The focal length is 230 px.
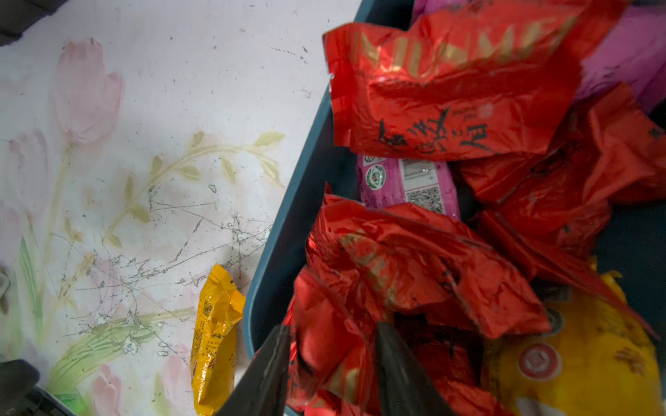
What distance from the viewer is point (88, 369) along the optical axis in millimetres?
281

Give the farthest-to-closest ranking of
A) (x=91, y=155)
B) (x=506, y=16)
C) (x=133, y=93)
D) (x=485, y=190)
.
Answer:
1. (x=91, y=155)
2. (x=133, y=93)
3. (x=485, y=190)
4. (x=506, y=16)

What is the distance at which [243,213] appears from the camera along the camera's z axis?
8.17 inches

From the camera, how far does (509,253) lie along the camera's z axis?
0.11 metres

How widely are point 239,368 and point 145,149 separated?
0.720ft

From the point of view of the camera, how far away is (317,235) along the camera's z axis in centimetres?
11.8

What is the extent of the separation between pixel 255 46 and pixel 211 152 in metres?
0.09

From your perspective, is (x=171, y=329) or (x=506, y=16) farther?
(x=171, y=329)

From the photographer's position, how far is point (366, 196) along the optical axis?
139mm

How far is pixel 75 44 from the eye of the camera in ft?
0.83

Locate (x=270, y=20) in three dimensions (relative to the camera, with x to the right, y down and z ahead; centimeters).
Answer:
(-4.8, -14.1, 19.1)

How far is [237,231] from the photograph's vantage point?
0.21 metres

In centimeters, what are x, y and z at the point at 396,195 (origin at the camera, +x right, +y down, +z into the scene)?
(3.7, -0.5, 12.7)

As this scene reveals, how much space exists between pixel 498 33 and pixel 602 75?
0.05 metres

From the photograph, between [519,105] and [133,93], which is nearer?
[519,105]

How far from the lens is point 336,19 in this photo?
0.578ft

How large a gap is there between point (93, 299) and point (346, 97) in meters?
0.36

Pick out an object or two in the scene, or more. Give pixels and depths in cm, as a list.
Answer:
- crumpled red tea bag (413,266): 9.8 cm
